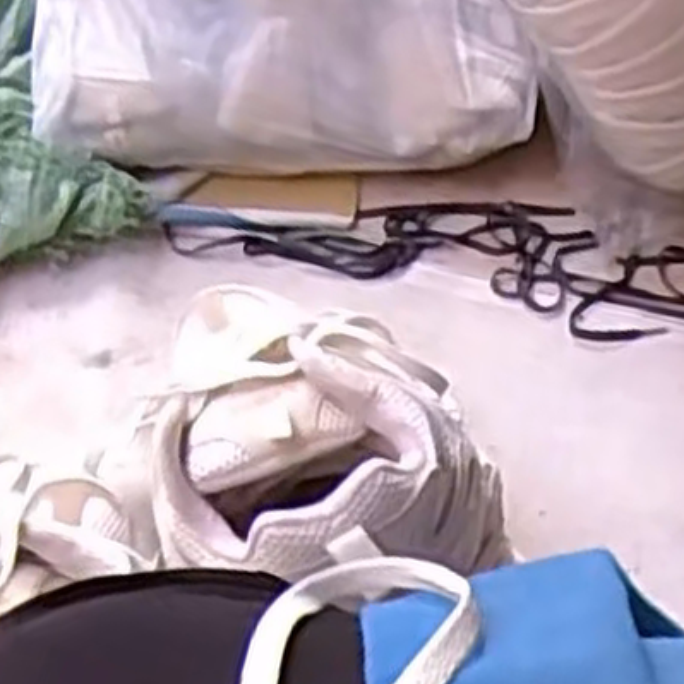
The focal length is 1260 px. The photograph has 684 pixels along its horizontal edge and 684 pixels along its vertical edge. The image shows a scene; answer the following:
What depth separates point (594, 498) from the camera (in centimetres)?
83.5

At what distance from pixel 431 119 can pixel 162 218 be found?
0.768 ft

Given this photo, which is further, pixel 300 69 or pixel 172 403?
pixel 300 69

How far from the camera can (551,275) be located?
988mm

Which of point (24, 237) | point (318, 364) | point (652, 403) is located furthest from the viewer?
point (24, 237)

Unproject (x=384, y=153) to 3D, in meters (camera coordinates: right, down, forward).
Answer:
(0.036, -0.158, 1.047)

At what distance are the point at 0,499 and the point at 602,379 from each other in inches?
19.19

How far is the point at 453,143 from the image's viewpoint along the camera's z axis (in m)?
1.031

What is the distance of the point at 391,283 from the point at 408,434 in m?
0.487

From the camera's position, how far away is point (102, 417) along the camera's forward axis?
899 mm

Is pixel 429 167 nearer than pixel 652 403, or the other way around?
pixel 652 403

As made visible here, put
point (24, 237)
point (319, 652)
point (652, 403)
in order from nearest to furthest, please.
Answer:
point (319, 652)
point (652, 403)
point (24, 237)

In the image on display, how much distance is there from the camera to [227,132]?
3.375 feet

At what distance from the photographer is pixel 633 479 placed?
0.845 meters

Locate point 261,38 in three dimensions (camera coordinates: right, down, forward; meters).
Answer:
(-0.065, -0.244, 1.009)

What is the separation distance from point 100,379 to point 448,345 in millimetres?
256

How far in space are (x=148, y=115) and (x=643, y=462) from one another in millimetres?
479

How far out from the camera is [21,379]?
3.071 ft

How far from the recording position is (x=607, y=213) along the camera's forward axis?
3.309 feet

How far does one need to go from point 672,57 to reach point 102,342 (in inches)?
18.71

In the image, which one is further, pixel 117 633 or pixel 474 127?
pixel 474 127

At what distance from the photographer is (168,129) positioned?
1.027 metres

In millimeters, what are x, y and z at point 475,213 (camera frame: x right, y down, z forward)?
(112, -107, 1041)
